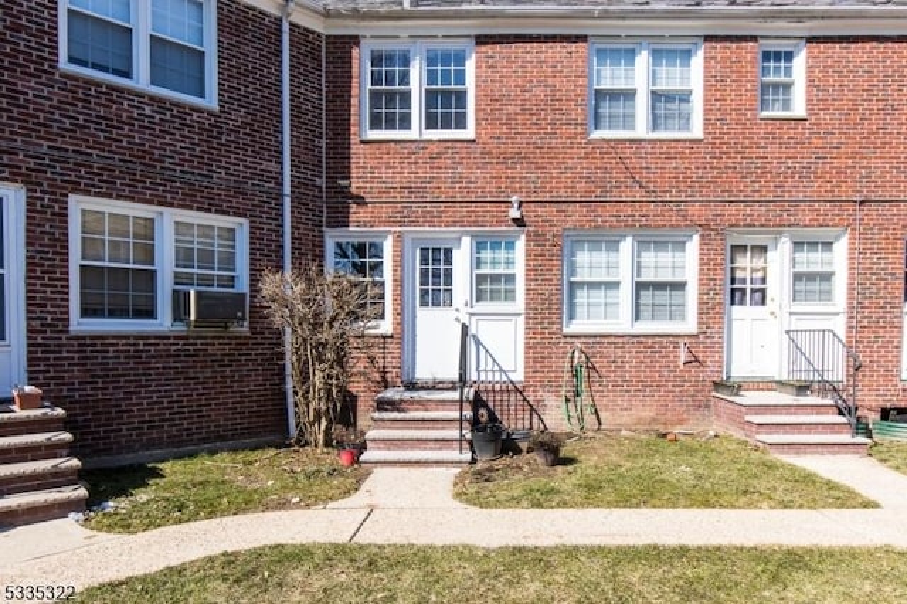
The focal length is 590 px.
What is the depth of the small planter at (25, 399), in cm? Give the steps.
Edge pixels: (13, 397), (42, 397)
True size ≈ 29.7 cm
Size in pixels = 42 - 13 = 29 px
Depth = focal length · true size / size in pixels = 590 · 29.7 / 29 = 604.2 cm
